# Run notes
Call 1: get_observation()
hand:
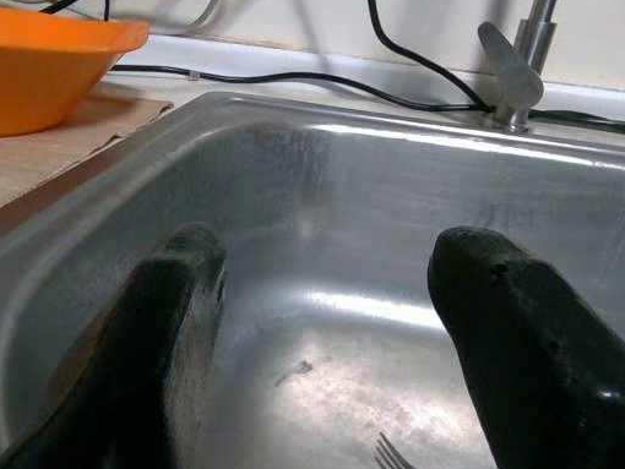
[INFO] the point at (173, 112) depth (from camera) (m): 0.37
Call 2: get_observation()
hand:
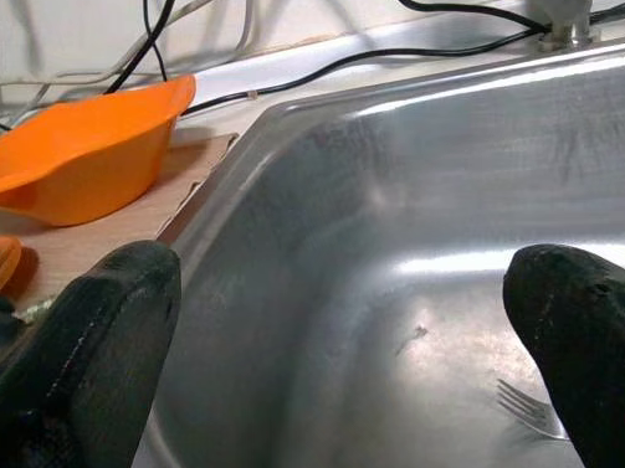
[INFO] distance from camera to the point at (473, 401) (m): 0.36
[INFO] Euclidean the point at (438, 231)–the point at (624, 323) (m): 0.41
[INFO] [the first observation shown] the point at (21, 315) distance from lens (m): 0.15
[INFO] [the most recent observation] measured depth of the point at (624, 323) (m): 0.07
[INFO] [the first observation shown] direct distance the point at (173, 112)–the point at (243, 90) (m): 0.11
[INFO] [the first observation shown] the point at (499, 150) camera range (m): 0.40
